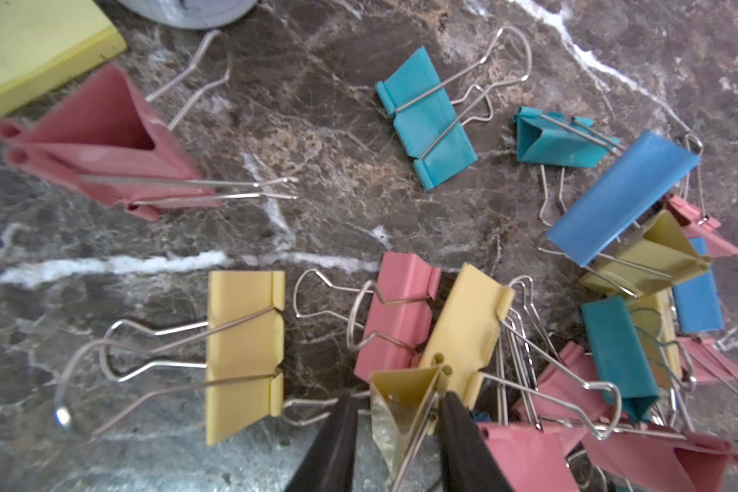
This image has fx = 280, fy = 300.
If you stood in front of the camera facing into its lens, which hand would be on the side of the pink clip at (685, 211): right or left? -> Left.
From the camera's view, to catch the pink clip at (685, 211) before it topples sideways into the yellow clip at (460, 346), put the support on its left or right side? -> Left.
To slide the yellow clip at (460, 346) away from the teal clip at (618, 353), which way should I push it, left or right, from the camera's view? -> Left.
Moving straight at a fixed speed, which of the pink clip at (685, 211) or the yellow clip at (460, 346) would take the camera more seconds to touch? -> The pink clip.
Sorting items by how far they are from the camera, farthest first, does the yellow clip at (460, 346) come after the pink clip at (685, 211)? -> Yes.
